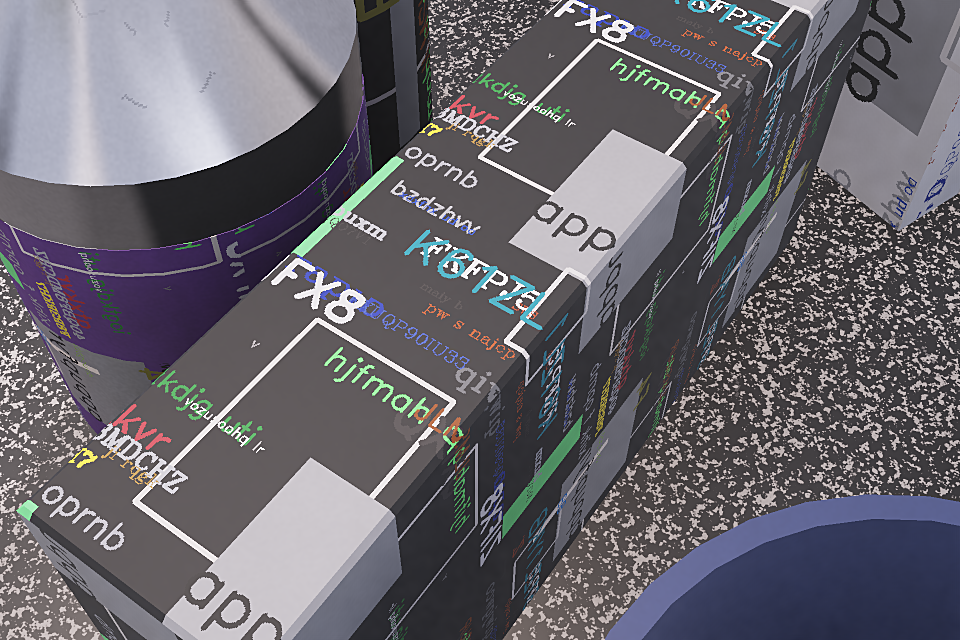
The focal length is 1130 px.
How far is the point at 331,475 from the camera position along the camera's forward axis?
0.133 meters

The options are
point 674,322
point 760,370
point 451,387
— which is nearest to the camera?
point 451,387

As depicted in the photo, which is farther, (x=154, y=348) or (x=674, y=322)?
(x=674, y=322)

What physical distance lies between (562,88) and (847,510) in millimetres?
80

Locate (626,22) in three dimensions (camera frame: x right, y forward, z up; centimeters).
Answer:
(2.4, 18.3, 4.8)

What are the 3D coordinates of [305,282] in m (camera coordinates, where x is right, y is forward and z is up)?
(-0.023, 0.150, 0.005)

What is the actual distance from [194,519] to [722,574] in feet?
0.194

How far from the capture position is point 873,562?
12.9 cm

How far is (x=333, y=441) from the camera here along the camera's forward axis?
13.5 cm

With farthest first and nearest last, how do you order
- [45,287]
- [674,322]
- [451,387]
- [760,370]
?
1. [760,370]
2. [674,322]
3. [45,287]
4. [451,387]

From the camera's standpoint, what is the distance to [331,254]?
153 mm

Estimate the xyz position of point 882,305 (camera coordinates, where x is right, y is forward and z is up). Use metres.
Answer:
(0.093, 0.262, 0.003)

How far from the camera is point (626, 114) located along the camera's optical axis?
0.557 ft

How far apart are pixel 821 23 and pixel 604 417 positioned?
76mm

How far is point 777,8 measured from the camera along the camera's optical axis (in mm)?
185

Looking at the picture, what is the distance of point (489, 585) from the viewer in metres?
0.184

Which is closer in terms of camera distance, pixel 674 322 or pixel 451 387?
pixel 451 387

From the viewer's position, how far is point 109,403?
204mm

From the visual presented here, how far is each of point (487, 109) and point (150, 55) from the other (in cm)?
4.9

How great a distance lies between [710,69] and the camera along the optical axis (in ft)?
0.578

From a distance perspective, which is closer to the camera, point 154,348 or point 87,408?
point 154,348

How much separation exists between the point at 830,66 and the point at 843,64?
0.037ft
